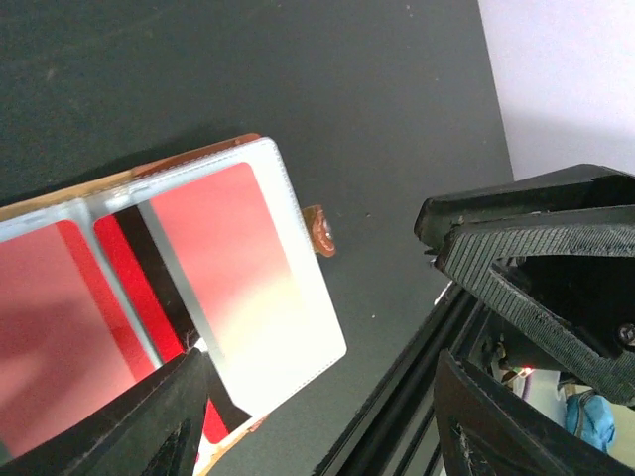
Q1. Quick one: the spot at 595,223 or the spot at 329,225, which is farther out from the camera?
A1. The spot at 329,225.

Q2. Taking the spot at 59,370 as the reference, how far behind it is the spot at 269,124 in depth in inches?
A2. About 3.3 in.

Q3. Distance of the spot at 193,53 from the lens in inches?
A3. About 6.0 in.

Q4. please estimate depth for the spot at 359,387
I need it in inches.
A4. About 8.4 in.

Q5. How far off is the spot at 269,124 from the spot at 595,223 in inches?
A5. About 5.2 in.

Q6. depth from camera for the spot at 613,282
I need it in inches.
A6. About 4.9 in.

